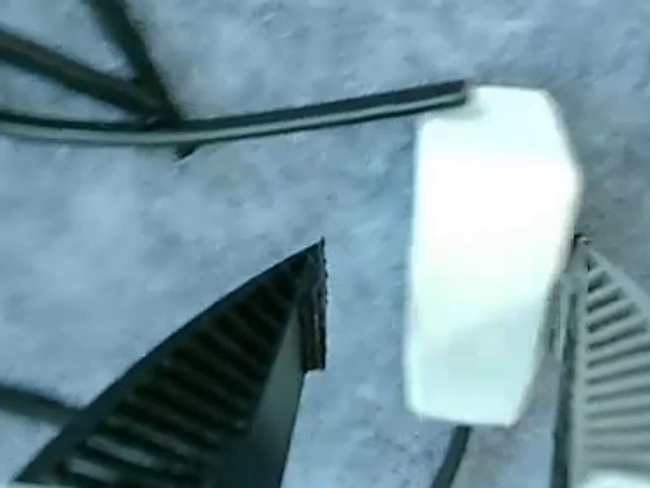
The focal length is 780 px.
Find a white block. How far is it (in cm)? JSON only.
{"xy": [488, 250], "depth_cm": 11.0}
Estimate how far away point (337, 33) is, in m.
0.123
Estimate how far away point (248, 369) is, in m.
0.102
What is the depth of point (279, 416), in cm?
10.7
